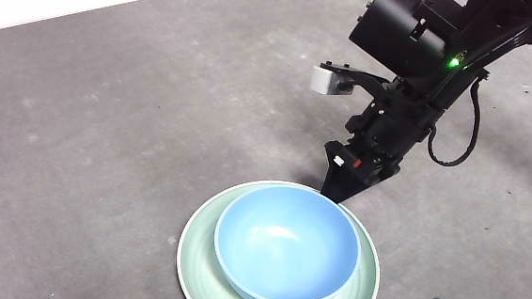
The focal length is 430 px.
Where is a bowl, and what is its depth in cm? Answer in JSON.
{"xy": [289, 248], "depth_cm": 44.9}
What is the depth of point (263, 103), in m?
0.610
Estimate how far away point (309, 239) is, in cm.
45.3
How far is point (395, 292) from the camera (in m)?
0.439
